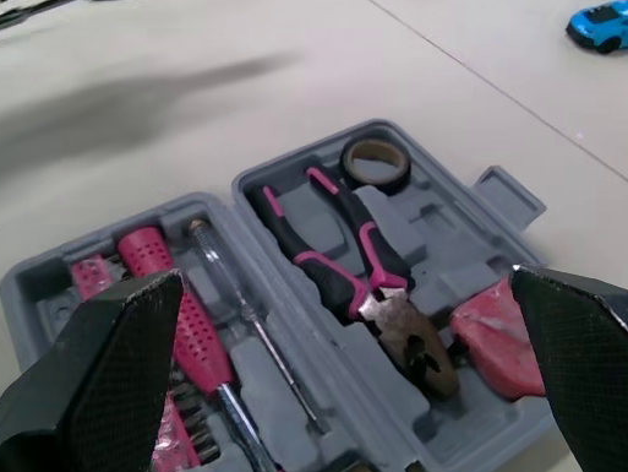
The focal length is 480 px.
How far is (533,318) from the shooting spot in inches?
3.67

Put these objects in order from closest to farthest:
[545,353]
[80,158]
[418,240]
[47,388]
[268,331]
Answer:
1. [47,388]
2. [545,353]
3. [268,331]
4. [418,240]
5. [80,158]

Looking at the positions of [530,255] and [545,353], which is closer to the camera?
[545,353]

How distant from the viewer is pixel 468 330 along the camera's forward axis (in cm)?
22.8

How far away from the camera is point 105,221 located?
284mm

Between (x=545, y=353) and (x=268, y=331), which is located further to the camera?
(x=268, y=331)

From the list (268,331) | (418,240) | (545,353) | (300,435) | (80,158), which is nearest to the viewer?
(545,353)

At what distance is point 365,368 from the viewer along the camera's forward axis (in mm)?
218

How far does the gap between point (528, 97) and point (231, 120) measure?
225 mm

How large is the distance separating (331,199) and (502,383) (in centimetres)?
13.5

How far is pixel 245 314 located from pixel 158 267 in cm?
5.3

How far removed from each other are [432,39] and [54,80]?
310 millimetres

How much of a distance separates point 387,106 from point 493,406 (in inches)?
8.82

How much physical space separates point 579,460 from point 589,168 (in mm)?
289

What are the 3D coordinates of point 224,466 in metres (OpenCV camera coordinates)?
(-0.037, 0.094, 0.191)

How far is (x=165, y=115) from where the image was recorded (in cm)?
34.4

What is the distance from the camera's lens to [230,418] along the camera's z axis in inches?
8.10

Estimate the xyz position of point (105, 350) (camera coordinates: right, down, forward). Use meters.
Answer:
(-0.029, 0.016, 0.065)

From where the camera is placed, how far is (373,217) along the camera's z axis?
276 millimetres

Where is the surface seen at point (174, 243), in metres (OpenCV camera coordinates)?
(-0.078, 0.004, 0.266)

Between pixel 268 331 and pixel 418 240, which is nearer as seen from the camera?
pixel 268 331

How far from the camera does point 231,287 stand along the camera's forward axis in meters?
0.25

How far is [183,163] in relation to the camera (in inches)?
12.37
